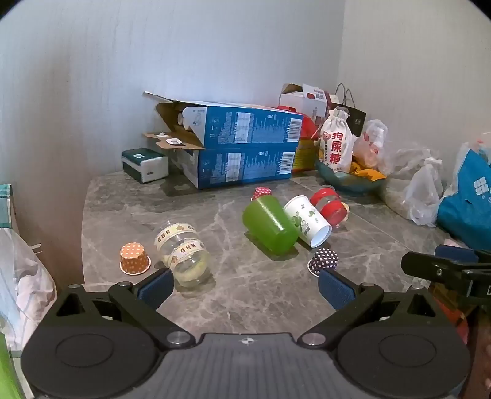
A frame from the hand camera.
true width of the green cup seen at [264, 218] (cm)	6.2
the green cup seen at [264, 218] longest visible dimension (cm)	10.1
